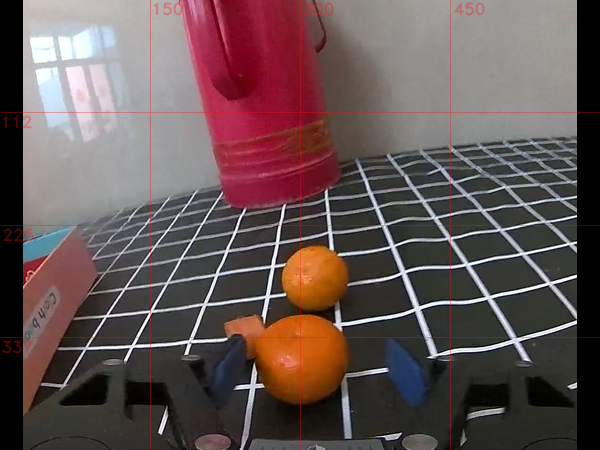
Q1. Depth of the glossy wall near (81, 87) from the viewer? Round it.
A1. 47 centimetres

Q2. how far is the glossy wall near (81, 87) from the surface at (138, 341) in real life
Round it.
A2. 47 centimetres

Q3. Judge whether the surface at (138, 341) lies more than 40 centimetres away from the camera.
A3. no

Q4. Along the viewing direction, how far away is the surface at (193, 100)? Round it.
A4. 48 centimetres

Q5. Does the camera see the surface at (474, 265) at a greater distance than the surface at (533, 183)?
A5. no

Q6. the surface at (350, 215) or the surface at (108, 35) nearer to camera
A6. the surface at (350, 215)

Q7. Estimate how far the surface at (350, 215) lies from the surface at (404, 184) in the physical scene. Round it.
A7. 9 centimetres

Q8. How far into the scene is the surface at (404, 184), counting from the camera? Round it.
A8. 37 centimetres

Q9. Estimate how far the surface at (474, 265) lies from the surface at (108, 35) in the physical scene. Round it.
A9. 58 centimetres

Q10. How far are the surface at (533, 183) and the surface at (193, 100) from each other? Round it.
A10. 46 centimetres

